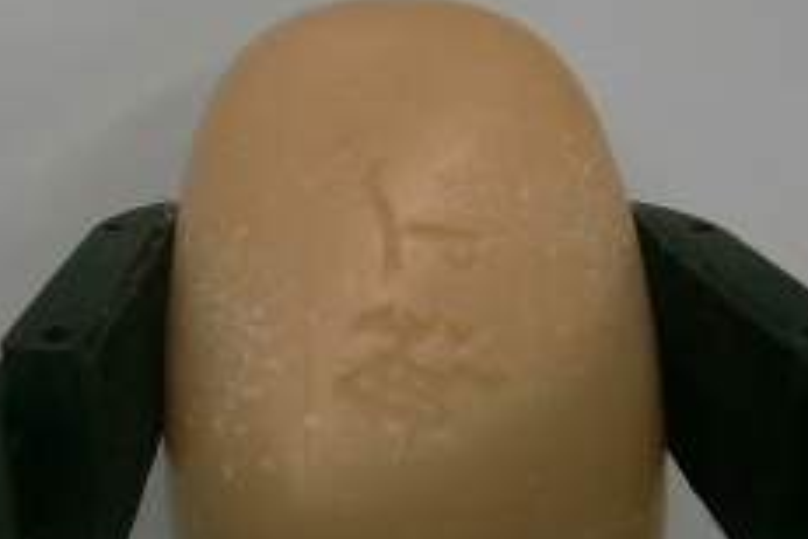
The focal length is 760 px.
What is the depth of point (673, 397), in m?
0.084
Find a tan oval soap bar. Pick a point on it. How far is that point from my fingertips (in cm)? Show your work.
Where the fingertips would meet: pixel (387, 257), depth ~ 11.2 cm
Tan oval soap bar: pixel (414, 393), depth ~ 7.1 cm
Forward = object depth - fingertip depth = 7.1 - 11.2 = -4.1 cm
Right of the fingertips ~ -0.1 cm
Down from the fingertips ~ 1.0 cm
Distance = sqrt(forward**2 + right**2 + down**2) = sqrt((-4.1)**2 + (-0.1)**2 + 1.0**2) = 4.2 cm
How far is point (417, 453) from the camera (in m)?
0.069
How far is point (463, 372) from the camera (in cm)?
7.1
